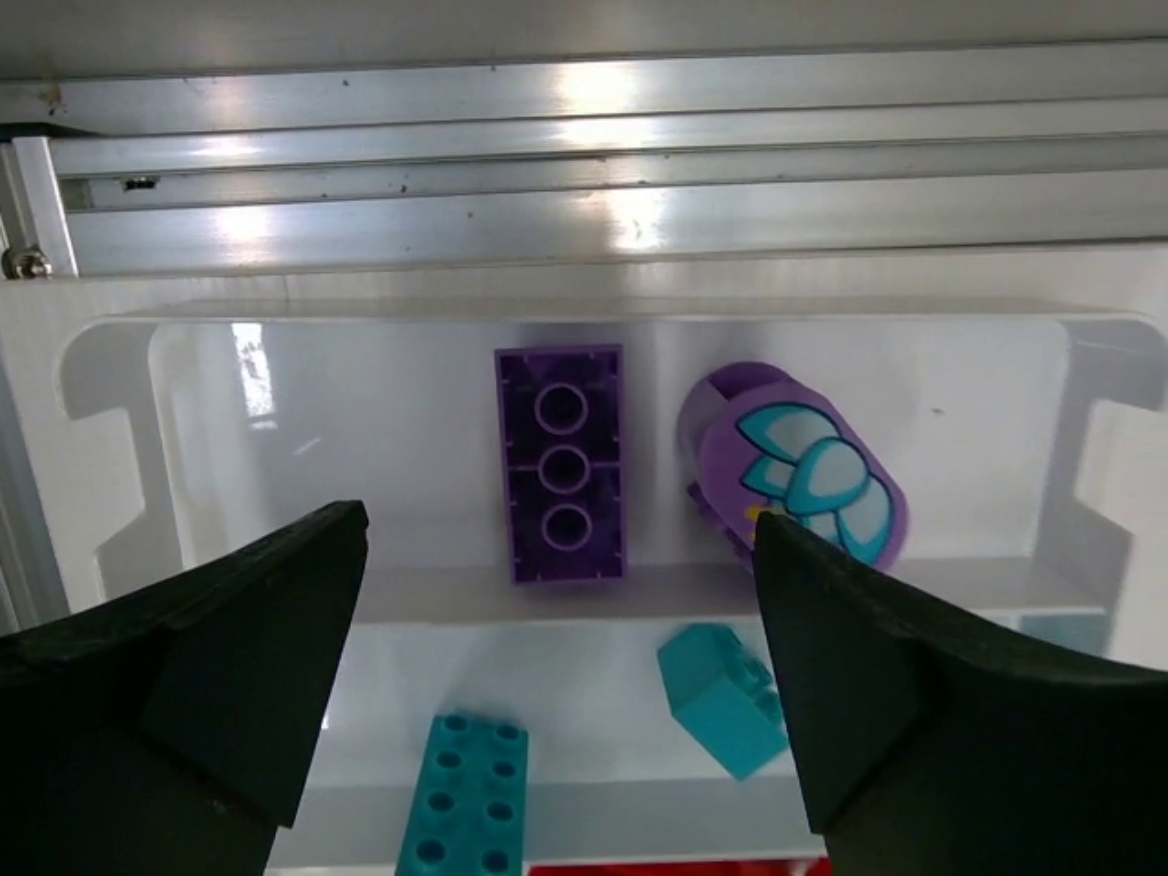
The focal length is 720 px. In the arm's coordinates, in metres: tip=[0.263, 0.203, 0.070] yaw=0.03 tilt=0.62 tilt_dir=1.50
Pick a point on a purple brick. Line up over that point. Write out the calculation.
Purple brick: at (561, 466)
Where the gripper would land: (550, 473)
Gap right in the picture ≈ 0.002 m
Gap up in the picture ≈ 0.001 m
Picture right, in the arm's axes = (cos(yaw), sin(yaw)) = (cos(0.03), sin(0.03)) = (1.000, 0.030)
Picture up, in the arm's axes = (-sin(yaw), cos(yaw)) = (-0.030, 1.000)
Move = gap right × picture right + gap up × picture up = 0.002 × (1.000, 0.030) + 0.001 × (-0.030, 1.000) = (0.002, 0.001) m
Goal = tip + move = (0.263, 0.203) + (0.002, 0.001) = (0.265, 0.204) m
Distance to move = √(0.002² + 0.001²) = 0.002 m
Lined up before the move (within 0.02 m)? 0.002 < 0.02, so yes
